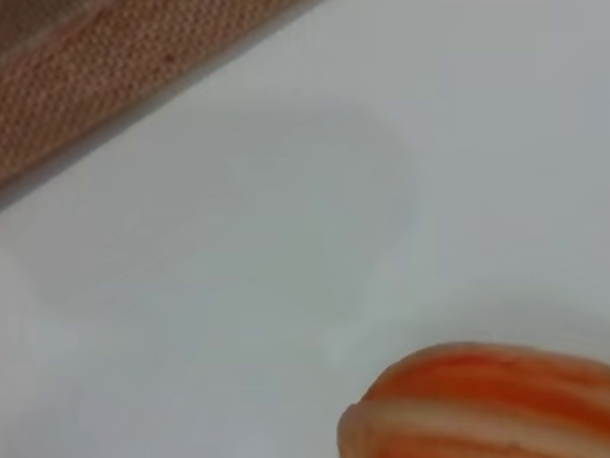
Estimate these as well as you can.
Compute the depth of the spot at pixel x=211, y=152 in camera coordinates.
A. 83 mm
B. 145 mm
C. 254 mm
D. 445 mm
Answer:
C.
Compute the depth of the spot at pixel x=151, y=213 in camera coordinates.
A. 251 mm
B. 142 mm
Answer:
A.
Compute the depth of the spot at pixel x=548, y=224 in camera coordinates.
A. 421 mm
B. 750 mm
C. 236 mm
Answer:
C.
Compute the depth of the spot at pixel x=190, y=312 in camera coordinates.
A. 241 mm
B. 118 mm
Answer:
A.
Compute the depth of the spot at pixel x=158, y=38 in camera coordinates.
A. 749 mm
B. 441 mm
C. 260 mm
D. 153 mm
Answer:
C.
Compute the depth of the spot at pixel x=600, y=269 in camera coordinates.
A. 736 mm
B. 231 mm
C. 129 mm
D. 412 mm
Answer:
B.
